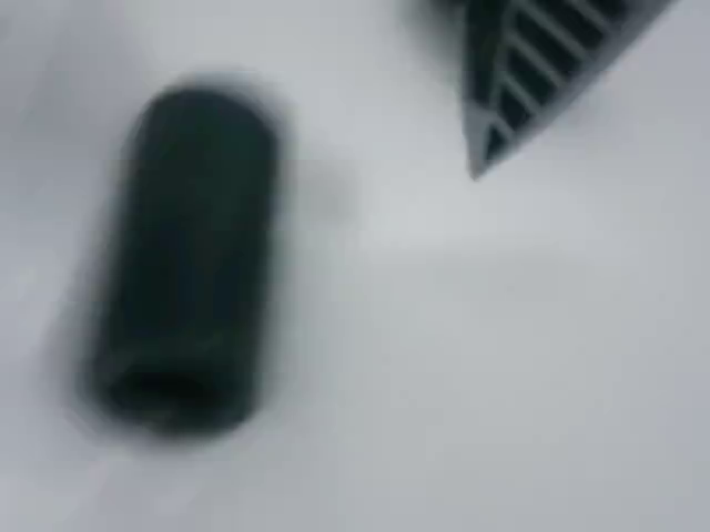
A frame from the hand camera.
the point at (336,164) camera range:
13.4 centimetres
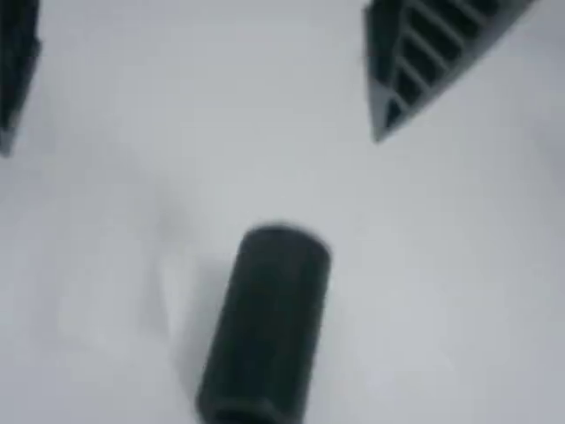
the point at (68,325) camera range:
22.9 centimetres
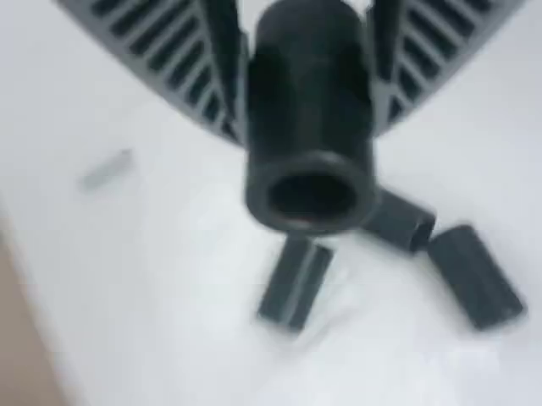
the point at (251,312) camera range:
30.1 centimetres
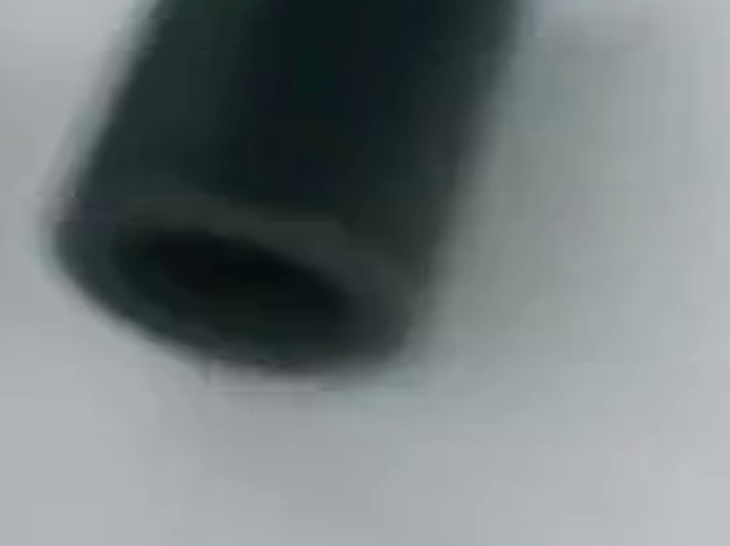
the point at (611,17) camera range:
13.9 centimetres
